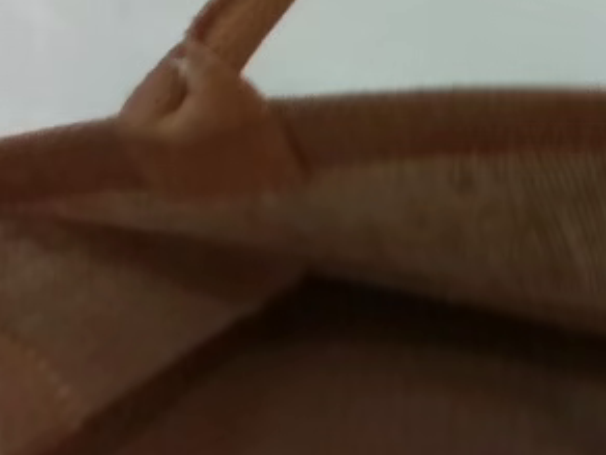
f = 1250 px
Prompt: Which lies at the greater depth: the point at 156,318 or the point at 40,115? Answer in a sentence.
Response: The point at 40,115 sits farther back.

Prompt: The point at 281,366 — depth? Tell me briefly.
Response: About 42.4 centimetres from the camera.

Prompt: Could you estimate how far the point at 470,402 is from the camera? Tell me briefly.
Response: 40.5 centimetres from the camera.

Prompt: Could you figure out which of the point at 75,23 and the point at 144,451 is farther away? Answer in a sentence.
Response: The point at 75,23 is the more distant one.

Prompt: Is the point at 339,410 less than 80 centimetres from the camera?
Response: yes

